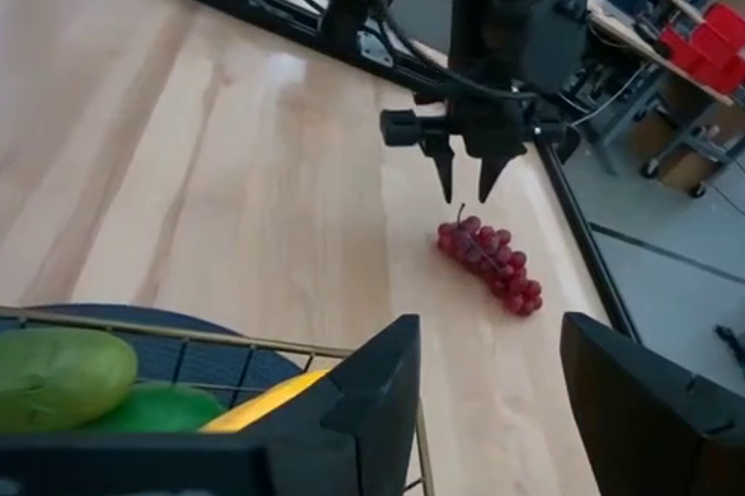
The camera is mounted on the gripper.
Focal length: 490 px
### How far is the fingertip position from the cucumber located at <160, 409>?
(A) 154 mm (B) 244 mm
(A) 154 mm

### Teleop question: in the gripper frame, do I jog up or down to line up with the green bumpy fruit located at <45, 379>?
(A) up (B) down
(B) down

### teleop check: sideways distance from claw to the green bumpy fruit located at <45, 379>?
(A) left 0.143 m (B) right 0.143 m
(A) left 0.143 m

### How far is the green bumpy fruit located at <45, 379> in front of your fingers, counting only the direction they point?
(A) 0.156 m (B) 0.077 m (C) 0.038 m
(C) 0.038 m

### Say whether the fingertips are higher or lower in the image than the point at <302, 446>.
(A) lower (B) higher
(B) higher

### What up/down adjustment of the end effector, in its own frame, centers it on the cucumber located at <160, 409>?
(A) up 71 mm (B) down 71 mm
(B) down 71 mm

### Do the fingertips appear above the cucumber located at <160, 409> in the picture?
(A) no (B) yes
(B) yes

